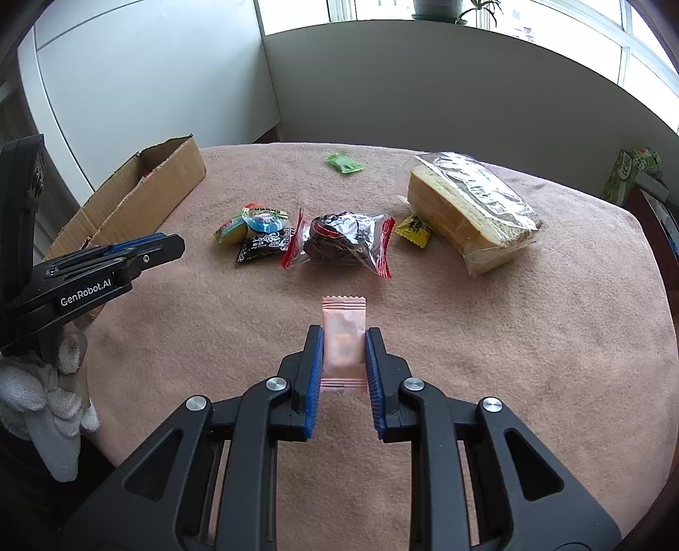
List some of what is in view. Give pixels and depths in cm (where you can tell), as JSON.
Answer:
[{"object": "pink towel-like cloth", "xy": [509, 360], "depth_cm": 13.2}, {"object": "pink sachet", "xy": [343, 339], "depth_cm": 12.2}, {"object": "yellow candy", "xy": [412, 229], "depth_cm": 20.5}, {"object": "wrapped sliced loaf", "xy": [471, 207], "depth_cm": 16.7}, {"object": "green carton", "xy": [627, 178]}, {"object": "black packet", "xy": [263, 246], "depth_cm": 20.5}]

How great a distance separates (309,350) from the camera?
9.7cm

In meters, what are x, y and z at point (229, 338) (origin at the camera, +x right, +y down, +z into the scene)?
(-0.077, 0.049, 0.165)

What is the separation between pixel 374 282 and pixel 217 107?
2.074ft

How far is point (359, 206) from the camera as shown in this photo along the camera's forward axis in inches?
9.32

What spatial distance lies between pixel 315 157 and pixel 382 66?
0.485m

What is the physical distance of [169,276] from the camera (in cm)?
20.8

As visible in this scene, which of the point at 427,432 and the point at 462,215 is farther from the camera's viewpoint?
the point at 462,215

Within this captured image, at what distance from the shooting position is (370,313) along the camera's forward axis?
0.557 feet

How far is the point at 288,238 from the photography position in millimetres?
214

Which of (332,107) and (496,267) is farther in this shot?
(332,107)

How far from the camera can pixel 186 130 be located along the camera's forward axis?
461mm

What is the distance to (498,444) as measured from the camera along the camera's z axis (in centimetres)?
4.6

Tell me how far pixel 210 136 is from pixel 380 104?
46.8 cm

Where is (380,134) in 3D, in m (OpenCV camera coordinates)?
(0.120, -0.402, 0.707)

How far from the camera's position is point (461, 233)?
17.1 centimetres

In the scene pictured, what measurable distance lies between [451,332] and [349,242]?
3.55 inches

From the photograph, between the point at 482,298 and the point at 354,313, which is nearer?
the point at 354,313
